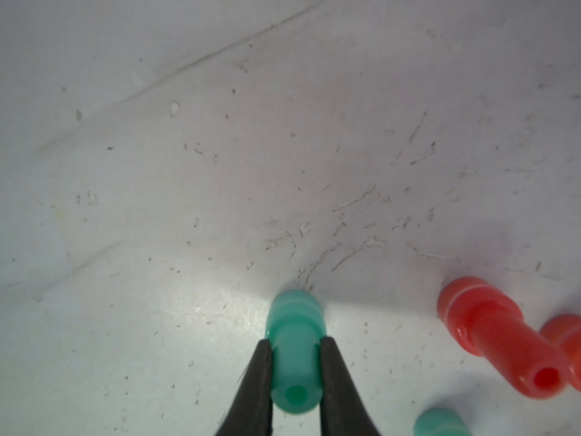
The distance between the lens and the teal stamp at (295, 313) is 9.9 centimeters.
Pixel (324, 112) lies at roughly 9.8 centimeters from the camera.
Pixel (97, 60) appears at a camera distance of 9.9 centimeters.
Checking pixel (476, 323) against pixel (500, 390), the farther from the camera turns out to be pixel (500, 390).
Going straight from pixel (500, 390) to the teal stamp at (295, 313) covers 11.0 centimeters.
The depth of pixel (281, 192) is 10.5 centimeters.
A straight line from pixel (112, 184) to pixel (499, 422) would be 21.4 centimeters long.
